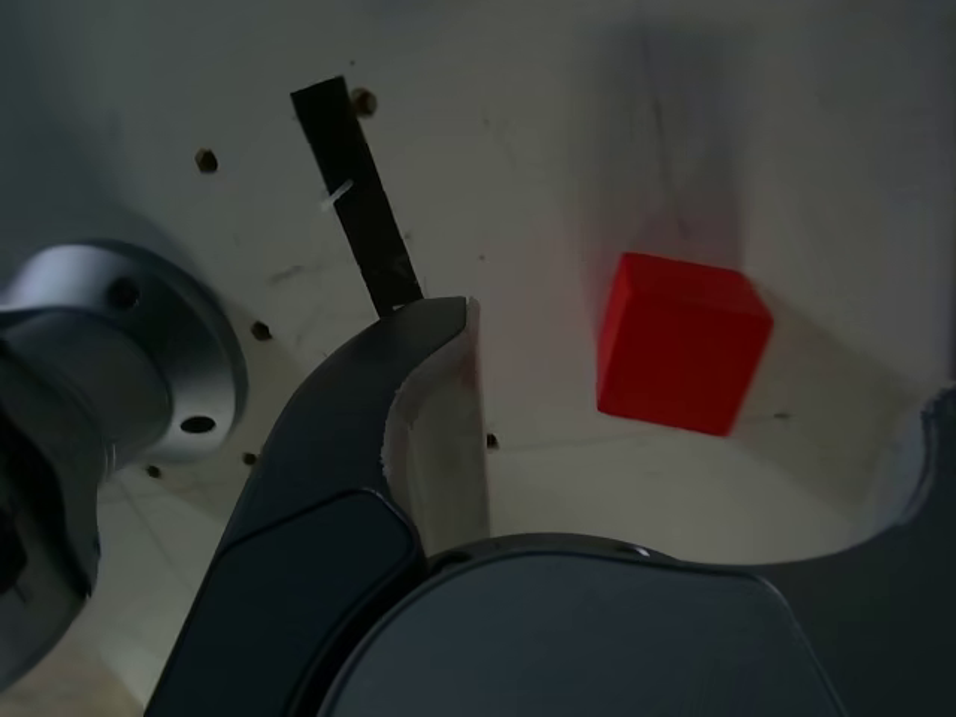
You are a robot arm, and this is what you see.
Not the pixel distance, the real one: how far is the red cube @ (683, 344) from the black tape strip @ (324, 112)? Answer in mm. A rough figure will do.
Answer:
~136 mm.
